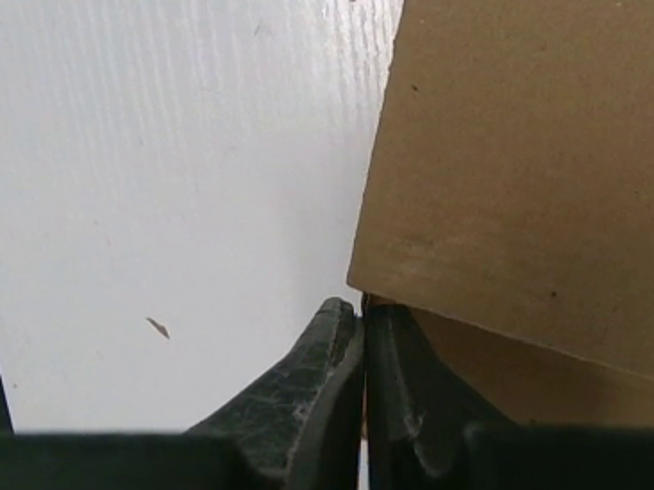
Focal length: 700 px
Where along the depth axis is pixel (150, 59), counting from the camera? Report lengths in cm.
Around 20.6 cm
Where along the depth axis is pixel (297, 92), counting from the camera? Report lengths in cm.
Around 19.3 cm
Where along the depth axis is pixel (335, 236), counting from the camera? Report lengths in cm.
Around 20.2 cm
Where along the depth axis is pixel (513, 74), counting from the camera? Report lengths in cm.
Around 11.2 cm
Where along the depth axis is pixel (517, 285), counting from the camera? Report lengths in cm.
Around 12.1 cm
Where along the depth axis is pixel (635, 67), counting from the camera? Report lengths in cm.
Around 10.5 cm
